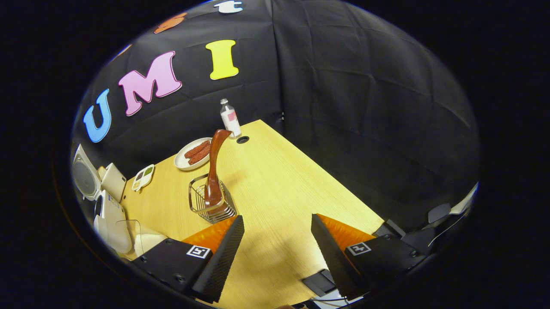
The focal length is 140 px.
The actual distance between the table located at [292, 189] and point [250, 104] is close to 0.681 m.
Seen from the camera, of the wooden spoon located at [213, 165] and the small bottle located at [230, 118] the further one is the small bottle.
The 3D distance between the small bottle located at [230, 118] and point [165, 107] comes to 0.408 m.
Along the optical axis, point [165, 107] is offset behind the table located at [292, 189] by 0.174 m.
